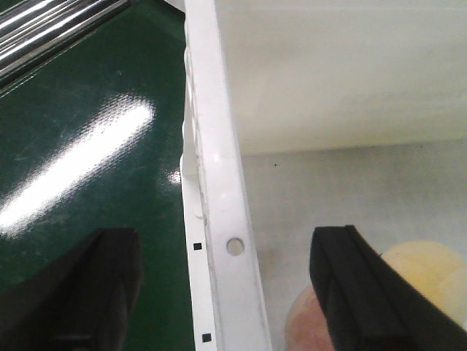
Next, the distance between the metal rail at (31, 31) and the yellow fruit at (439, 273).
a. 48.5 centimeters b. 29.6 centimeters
a
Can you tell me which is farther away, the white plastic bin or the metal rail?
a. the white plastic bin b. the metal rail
b
